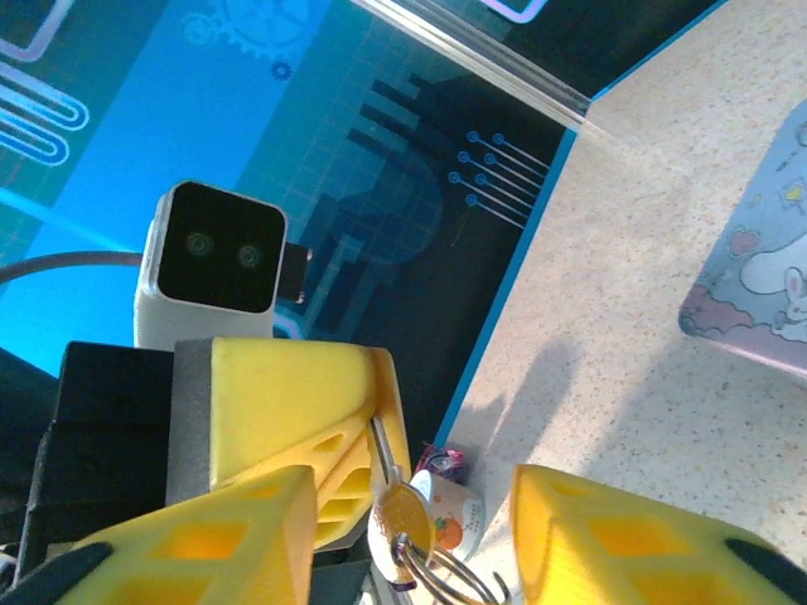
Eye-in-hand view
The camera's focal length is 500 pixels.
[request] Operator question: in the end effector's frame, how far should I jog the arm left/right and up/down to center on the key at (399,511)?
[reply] left by 0.3 cm, down by 2.1 cm
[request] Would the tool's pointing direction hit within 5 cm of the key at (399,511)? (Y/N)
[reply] Y
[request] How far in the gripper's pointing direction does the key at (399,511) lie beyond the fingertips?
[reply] about 1.4 cm
